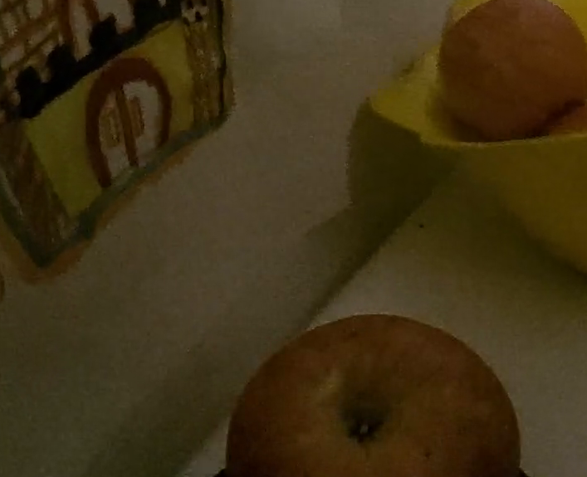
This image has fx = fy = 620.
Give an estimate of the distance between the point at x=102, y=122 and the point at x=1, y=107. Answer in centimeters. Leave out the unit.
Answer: 2.7
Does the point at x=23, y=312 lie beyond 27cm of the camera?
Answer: no
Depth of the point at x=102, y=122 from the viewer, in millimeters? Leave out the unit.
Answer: 136
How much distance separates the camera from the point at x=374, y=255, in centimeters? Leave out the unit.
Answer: 25.8
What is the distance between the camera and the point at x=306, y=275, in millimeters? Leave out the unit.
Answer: 224
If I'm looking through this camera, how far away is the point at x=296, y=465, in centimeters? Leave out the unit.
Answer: 11.7
